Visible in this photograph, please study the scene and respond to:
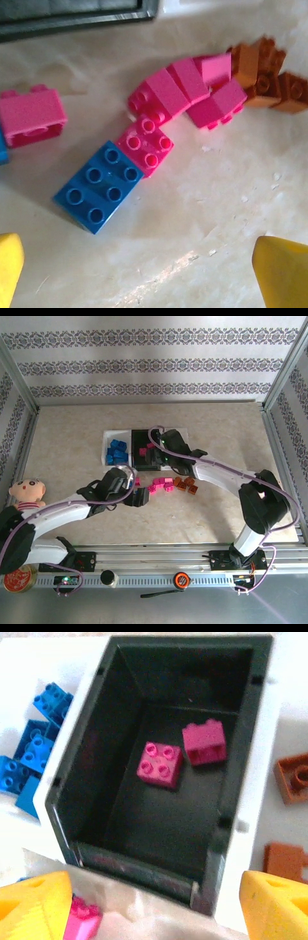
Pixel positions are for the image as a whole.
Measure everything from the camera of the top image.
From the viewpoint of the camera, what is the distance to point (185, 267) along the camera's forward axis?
181 mm

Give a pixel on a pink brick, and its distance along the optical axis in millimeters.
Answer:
[146,144], 166 millimeters

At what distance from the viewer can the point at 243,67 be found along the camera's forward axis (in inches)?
8.09

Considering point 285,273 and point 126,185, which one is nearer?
point 285,273

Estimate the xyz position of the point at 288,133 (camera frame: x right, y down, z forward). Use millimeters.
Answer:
(134, -20, 262)

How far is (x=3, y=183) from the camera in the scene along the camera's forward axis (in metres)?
0.14

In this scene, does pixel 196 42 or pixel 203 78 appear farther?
pixel 196 42

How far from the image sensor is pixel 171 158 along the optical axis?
19.5 cm

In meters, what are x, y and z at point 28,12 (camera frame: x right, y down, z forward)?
(-0.067, -0.076, 0.130)

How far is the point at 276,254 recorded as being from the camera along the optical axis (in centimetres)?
8.3

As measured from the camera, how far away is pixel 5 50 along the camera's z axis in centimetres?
15.5

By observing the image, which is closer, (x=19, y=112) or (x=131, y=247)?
(x=19, y=112)

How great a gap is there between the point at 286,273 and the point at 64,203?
0.11m

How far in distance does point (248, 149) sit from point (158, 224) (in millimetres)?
112

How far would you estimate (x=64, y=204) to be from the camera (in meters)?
0.14

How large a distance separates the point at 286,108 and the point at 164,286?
0.20 meters

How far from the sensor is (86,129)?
16.9cm
